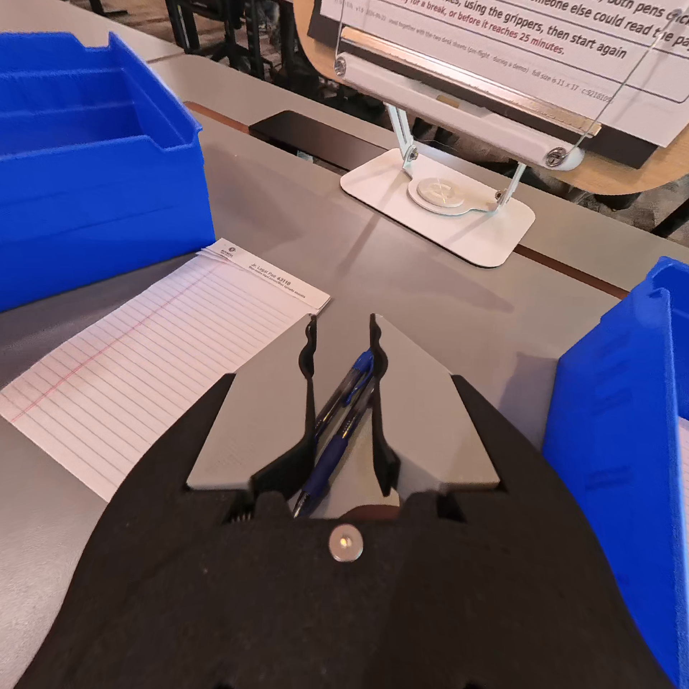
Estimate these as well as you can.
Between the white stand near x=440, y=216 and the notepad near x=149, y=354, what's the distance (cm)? 33.7 centimeters
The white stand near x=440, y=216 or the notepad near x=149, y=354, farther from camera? the white stand
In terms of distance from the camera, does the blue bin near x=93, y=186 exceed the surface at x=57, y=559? yes
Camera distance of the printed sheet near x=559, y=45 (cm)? 18.3 centimeters
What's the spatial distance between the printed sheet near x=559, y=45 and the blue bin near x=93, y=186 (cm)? 31.3 centimeters
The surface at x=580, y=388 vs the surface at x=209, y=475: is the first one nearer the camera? no
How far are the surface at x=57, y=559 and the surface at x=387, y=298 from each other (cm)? 27.3 centimeters
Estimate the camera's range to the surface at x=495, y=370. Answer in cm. 24.5 centimeters
